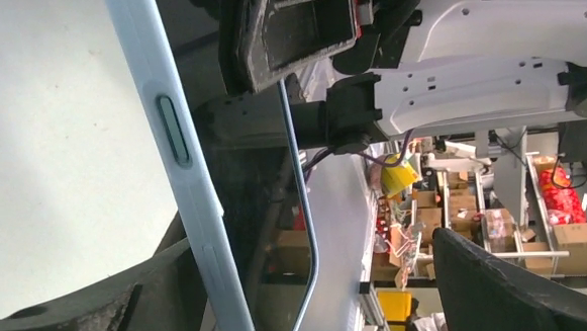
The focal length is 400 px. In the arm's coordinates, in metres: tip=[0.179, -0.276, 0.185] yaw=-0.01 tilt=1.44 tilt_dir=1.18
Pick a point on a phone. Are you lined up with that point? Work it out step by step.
Phone: at (238, 195)
Spot straight below the gripper: (285, 238)
Gap right in the image ≈ -0.039 m
Gap up in the image ≈ 0.007 m
Image right, in the arm's axes = (cos(yaw), sin(yaw)) = (cos(-0.01), sin(-0.01)) = (1.000, -0.010)
Image up, in the arm's axes = (-sin(yaw), cos(yaw)) = (0.010, 1.000)
Move = gap right * image right + gap up * image up = -0.039 * (1.000, -0.010) + 0.007 * (0.010, 1.000) = (-0.039, 0.007) m
Goal = tip + move = (0.179, -0.276) + (-0.039, 0.007) = (0.140, -0.269) m
Length of the move = sqrt((-0.039)^2 + 0.007^2) = 0.040 m
Lined up (within 0.02 m)? 0.040 >= 0.02, so no
